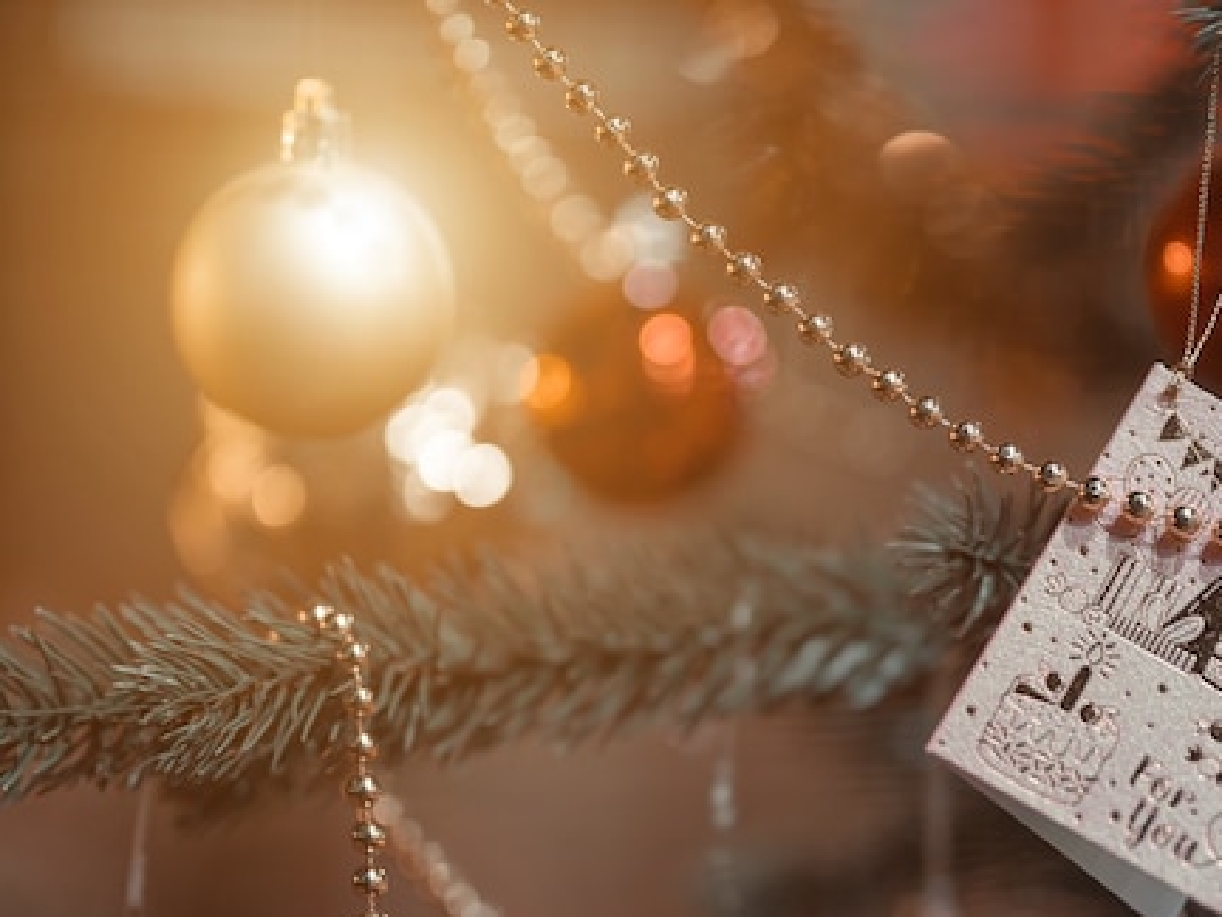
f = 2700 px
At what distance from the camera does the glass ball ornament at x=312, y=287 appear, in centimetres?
58.1 centimetres
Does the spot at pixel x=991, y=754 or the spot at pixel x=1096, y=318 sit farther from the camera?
the spot at pixel x=1096, y=318
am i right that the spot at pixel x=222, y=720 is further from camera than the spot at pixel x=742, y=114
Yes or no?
no
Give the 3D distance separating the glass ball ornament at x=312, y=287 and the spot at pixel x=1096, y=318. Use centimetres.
21.3 centimetres
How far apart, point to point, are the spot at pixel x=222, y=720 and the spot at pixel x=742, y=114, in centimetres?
24.4 centimetres
